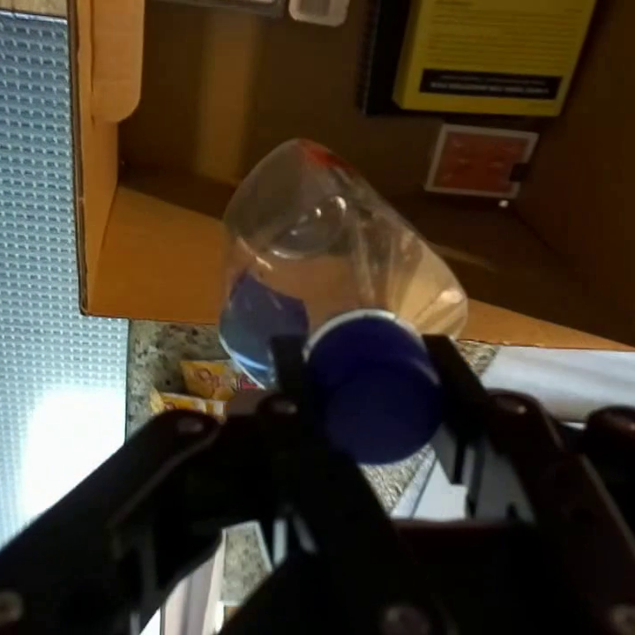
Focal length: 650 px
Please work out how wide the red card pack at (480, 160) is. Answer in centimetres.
8

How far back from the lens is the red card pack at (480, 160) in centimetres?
61

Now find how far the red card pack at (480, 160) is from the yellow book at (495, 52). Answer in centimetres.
10

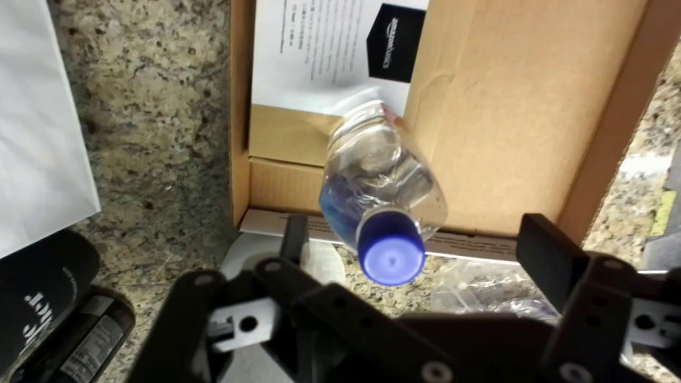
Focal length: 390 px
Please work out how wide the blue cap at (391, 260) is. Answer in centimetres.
3

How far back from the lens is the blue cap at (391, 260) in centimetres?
17

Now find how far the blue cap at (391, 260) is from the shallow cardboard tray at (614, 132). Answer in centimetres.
28

